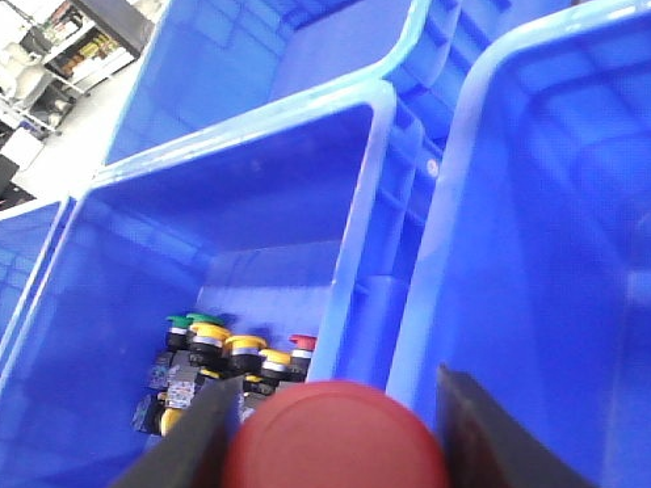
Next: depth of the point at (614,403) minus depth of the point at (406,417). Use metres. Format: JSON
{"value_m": 0.247}
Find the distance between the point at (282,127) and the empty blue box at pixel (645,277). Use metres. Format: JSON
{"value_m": 0.238}
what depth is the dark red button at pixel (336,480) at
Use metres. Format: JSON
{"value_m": 0.099}
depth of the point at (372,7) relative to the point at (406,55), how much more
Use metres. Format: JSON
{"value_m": 0.373}
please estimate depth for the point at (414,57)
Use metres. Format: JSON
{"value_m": 0.364}
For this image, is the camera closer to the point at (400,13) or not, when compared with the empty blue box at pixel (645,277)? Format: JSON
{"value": false}
